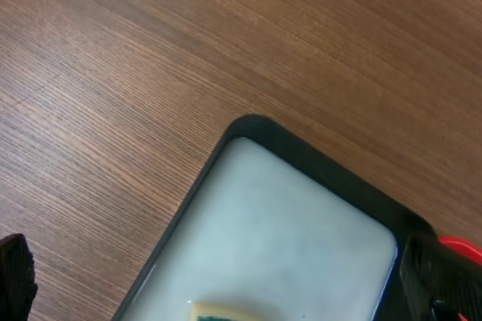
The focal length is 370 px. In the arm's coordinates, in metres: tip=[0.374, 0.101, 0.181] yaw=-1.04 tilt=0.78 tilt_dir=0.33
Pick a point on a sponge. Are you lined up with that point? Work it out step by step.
Sponge: pixel (207, 311)
Where the gripper would land, going straight down: (167, 243)
Offset right in the image: about 0.030 m
Offset up in the image: about -0.046 m
Image right, in the arm's axes = (cos(yaw), sin(yaw)) = (cos(-1.04), sin(-1.04)) = (0.506, -0.862)
Image up, in the arm's axes = (-sin(yaw), cos(yaw)) = (0.862, 0.506)
Move = offset right * image right + offset up * image up = 0.030 * (0.506, -0.862) + (-0.046) * (0.862, 0.506) = (-0.024, -0.049) m
Goal = tip + move = (0.374, 0.101) + (-0.024, -0.049) = (0.350, 0.052) m
Distance to move = sqrt((-0.024)^2 + (-0.049)^2) = 0.055 m
Lined up (within 0.02 m)? 0.055 >= 0.02, so no
